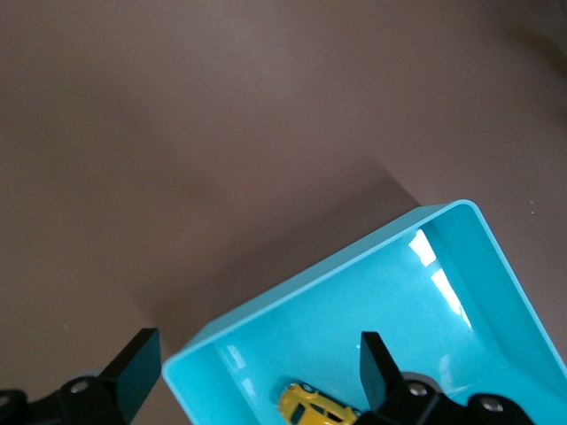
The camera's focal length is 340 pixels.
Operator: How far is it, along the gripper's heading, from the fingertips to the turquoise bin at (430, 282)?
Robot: 23.1 centimetres
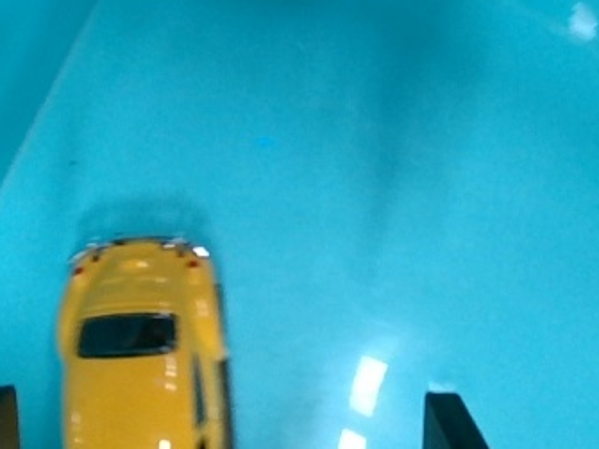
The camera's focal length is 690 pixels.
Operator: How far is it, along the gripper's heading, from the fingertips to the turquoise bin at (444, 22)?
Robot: 5.7 centimetres
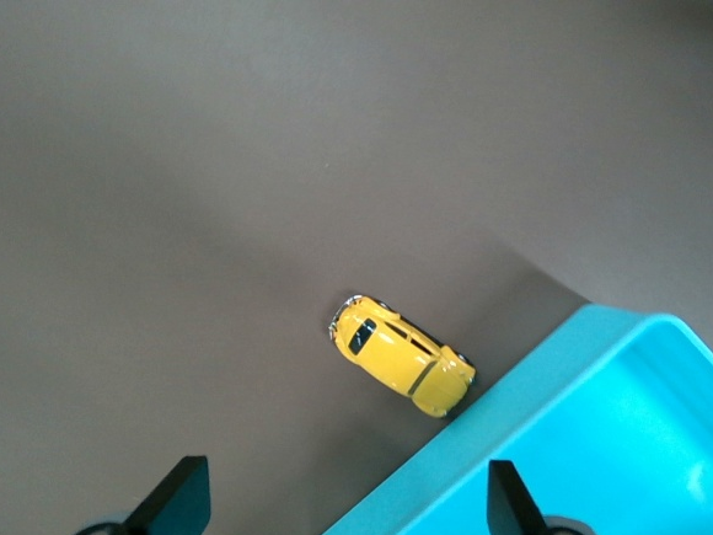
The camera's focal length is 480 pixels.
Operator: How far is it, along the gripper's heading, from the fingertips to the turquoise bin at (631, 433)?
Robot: 18.6 centimetres
